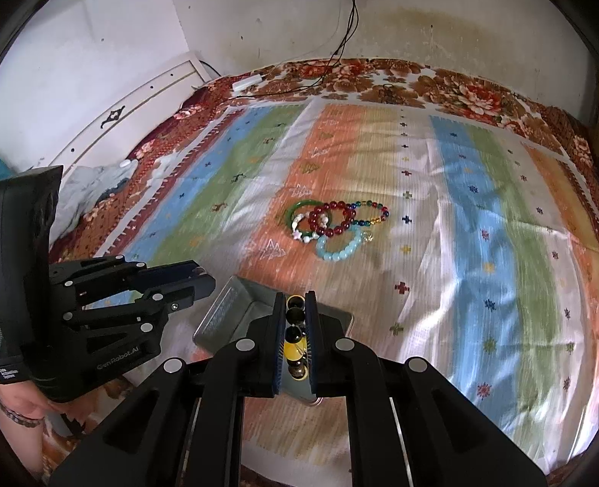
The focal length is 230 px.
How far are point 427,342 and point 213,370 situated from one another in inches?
9.71

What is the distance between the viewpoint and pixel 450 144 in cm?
43.7

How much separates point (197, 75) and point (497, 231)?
143.1 centimetres

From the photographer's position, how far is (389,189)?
37.5cm

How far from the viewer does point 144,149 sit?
69.1 centimetres

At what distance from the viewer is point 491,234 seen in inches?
11.06

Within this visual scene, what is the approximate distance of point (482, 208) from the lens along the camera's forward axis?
12.23 inches

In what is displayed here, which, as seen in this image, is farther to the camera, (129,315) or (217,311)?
(217,311)

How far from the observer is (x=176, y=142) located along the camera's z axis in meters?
0.677

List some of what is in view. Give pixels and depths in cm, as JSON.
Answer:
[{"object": "tray", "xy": [223, 312], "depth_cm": 24.3}]

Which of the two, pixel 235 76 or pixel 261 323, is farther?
pixel 235 76

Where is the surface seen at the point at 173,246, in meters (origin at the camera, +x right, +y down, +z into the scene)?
(-0.228, 0.005, 0.380)

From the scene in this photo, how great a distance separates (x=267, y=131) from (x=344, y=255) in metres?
0.439

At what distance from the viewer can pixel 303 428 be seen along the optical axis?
0.615 feet

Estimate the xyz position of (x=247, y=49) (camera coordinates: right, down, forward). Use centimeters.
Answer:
(-25.7, -96.5, 84.4)

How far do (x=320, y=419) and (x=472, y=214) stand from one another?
36.7 centimetres

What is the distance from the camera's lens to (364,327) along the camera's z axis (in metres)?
0.251

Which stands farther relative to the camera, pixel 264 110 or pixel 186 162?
pixel 264 110
